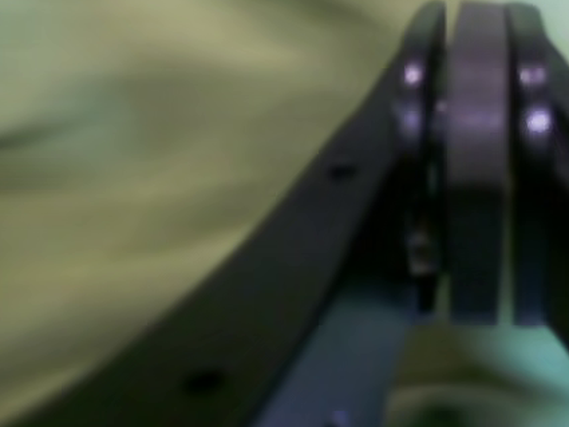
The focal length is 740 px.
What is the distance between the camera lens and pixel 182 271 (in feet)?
0.552

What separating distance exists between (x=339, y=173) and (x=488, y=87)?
0.072 feet

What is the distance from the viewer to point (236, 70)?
159mm

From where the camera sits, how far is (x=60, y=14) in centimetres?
16.3

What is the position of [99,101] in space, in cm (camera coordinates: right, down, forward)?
(-3.6, -2.4, 16.7)

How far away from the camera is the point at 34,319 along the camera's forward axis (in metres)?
0.175

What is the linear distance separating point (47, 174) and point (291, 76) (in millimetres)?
55

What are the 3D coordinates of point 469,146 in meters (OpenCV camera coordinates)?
(0.022, -0.008, 0.088)

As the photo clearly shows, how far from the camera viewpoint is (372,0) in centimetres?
14.9

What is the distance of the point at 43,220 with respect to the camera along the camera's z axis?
0.574 ft

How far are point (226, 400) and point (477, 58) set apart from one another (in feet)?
0.180

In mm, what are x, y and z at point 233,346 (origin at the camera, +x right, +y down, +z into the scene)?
(-3, 11, 67)

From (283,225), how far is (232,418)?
0.025 meters

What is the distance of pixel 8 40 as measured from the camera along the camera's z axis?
0.168 meters

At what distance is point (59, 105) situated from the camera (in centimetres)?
16.9

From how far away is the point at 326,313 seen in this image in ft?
0.227
